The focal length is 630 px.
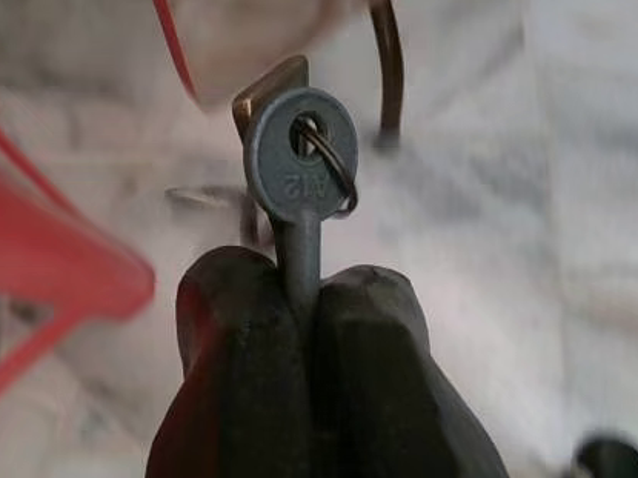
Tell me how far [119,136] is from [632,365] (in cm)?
62.1

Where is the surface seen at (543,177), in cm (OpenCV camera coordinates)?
(24.8, -6.8, 72.5)

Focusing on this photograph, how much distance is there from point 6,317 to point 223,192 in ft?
0.928

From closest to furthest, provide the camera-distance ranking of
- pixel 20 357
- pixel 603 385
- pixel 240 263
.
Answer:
pixel 240 263 < pixel 20 357 < pixel 603 385

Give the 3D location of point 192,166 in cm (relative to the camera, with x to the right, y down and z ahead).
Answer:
(-14.7, -8.3, 70.8)

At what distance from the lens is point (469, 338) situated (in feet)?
2.237

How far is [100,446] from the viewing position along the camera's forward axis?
2.088 feet

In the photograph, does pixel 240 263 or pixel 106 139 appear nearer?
pixel 240 263

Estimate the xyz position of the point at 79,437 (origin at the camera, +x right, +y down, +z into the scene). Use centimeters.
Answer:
(-25.8, 21.3, 63.7)

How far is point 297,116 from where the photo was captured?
0.086m

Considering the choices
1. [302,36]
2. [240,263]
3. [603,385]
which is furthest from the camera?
[603,385]

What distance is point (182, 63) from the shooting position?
1.282ft

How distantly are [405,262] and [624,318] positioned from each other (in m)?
0.240

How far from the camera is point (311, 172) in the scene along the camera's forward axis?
88mm

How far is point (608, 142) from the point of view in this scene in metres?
0.739

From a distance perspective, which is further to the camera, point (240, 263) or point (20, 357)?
point (20, 357)

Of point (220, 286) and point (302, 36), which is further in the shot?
point (302, 36)

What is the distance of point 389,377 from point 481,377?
0.642 metres

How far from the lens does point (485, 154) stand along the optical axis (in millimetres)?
727

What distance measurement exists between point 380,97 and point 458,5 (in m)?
0.152

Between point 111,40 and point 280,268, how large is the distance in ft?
2.505

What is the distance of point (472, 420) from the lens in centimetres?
6.8

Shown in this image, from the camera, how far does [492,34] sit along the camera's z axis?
759mm
